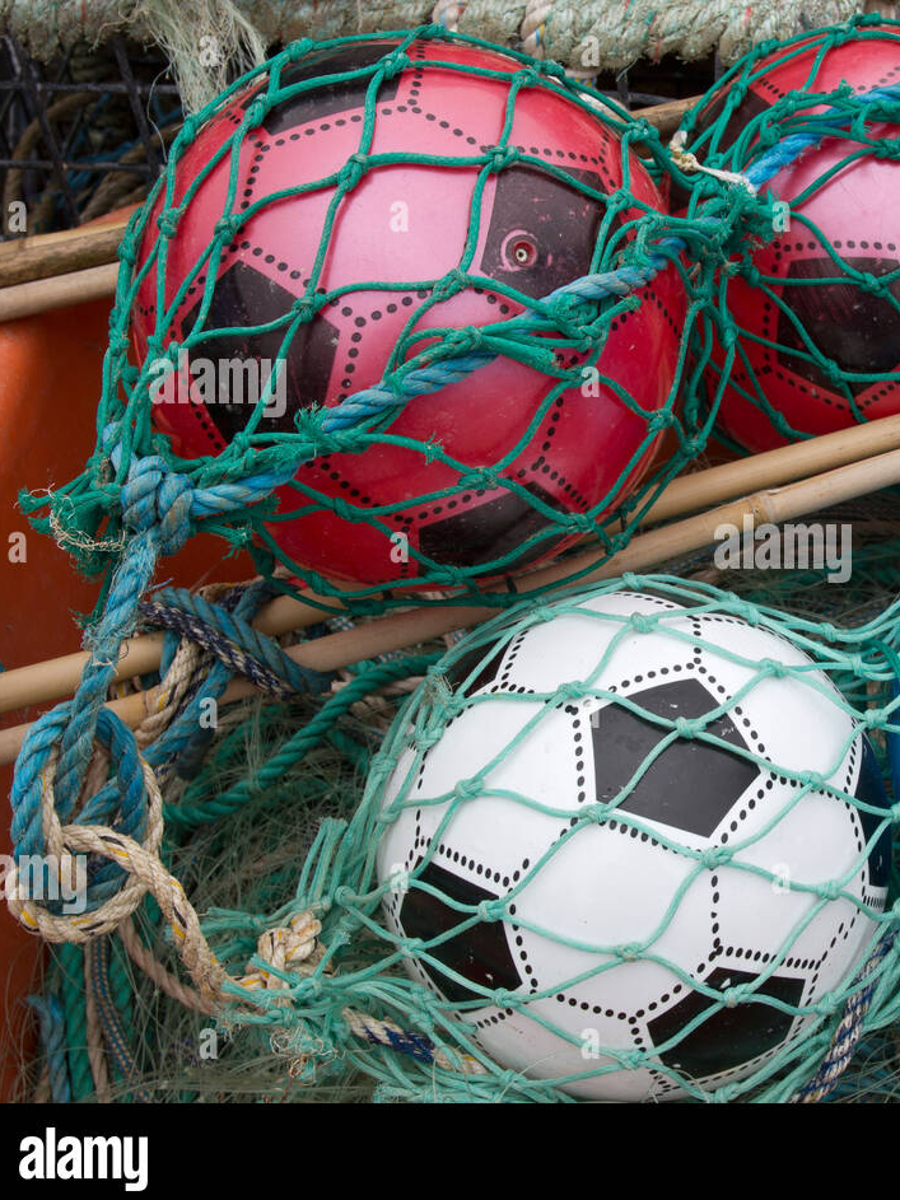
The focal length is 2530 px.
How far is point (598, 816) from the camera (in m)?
0.90
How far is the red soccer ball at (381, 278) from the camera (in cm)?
91.1
